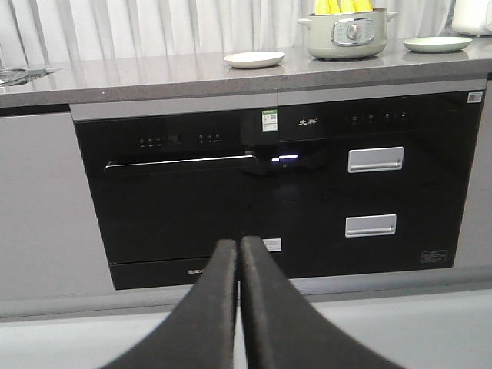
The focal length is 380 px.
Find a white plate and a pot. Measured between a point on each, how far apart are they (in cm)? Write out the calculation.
White plate: pixel (451, 46), depth ~ 113.3 cm
Pot: pixel (346, 34), depth ~ 109.9 cm
Gap across the image ~ 32.1 cm
Depth gap = 113.3 - 109.9 = 3.4 cm
Straight-line distance = sqrt(gap across the image**2 + depth gap**2) = sqrt(32.1**2 + 3.4**2) = 32.3 cm
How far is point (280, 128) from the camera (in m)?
1.110
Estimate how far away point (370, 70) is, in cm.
103.3
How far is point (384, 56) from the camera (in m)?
1.174
